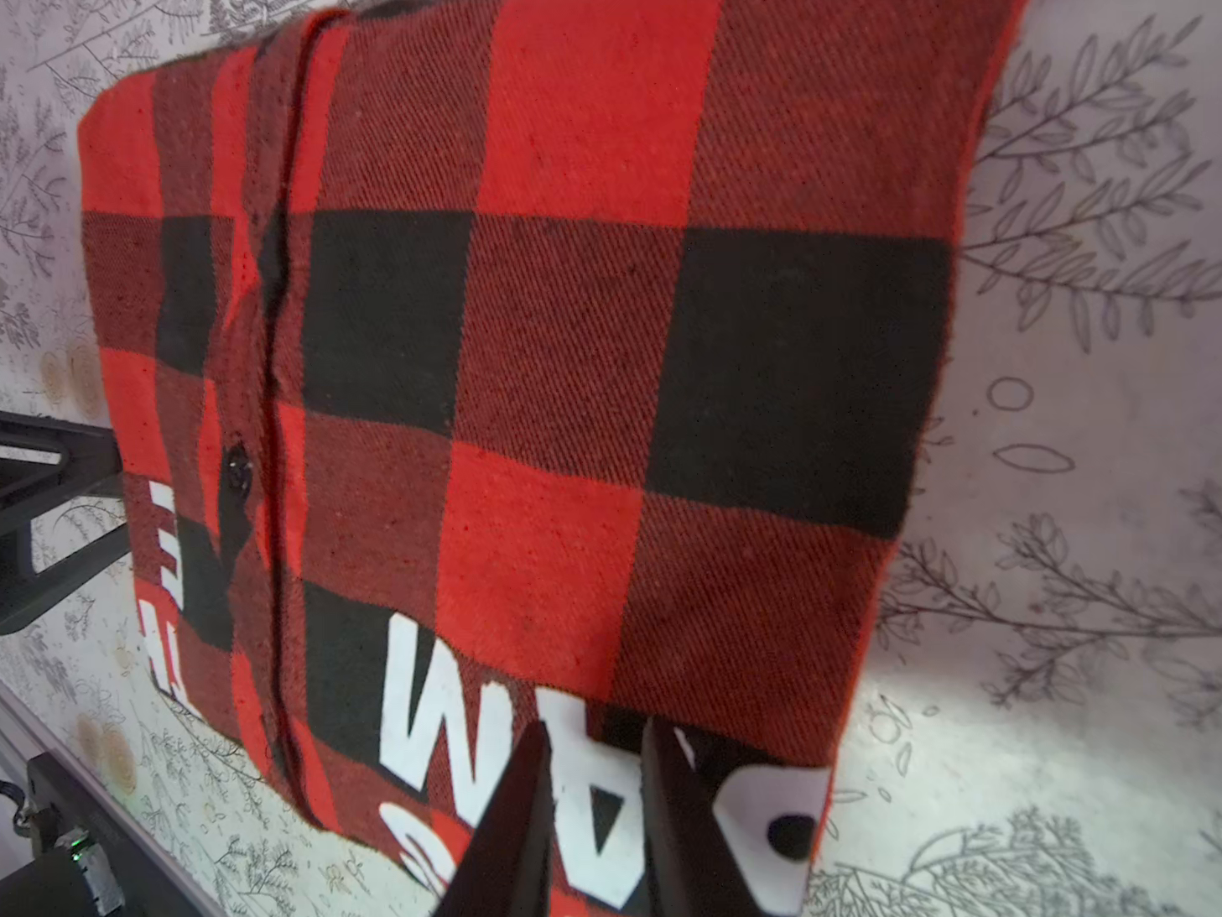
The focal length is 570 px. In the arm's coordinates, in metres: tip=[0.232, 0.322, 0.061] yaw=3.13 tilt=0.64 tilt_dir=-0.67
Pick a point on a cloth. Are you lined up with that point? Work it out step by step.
Cloth: at (519, 263)
Where the gripper would land if lowered straight down: (615, 730)
Error right in the image ≈ -0.018 m
Error up in the image ≈ 0.078 m
Image right, in the arm's axes = (cos(yaw), sin(yaw)) = (cos(3.13), sin(3.13)) = (-1.000, 0.012)
Image up, in the arm's axes = (-sin(yaw), cos(yaw)) = (-0.012, -1.000)
Move = error right × image right + error up × image up = -0.018 × (-1.000, 0.012) + 0.078 × (-0.012, -1.000) = (0.017, -0.078) m
New position = tip + move = (0.232, 0.322) + (0.017, -0.078) = (0.249, 0.244) m
Length of the move = √(0.017² + (-0.078)²) = 0.080 m
Lined up (within 0.02 m)? 0.080 ≥ 0.02, so no
